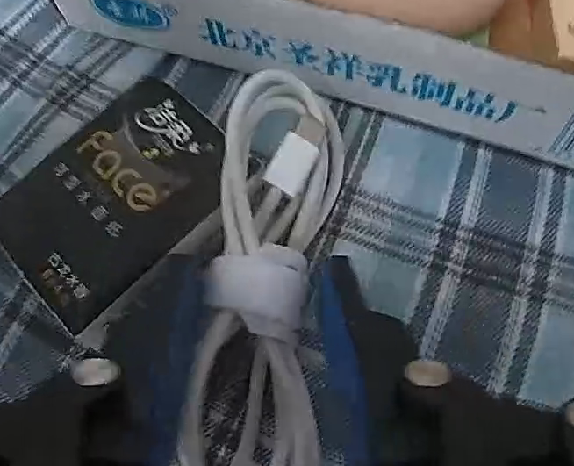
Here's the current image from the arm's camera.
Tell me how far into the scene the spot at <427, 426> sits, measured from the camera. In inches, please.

~3.0 in

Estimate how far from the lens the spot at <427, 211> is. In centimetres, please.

~14.7 cm

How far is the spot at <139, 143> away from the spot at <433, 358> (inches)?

~3.6 in

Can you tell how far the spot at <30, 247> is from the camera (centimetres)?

~12.4 cm

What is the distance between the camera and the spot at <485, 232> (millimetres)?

~143 mm

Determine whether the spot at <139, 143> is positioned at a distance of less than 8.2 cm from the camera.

No

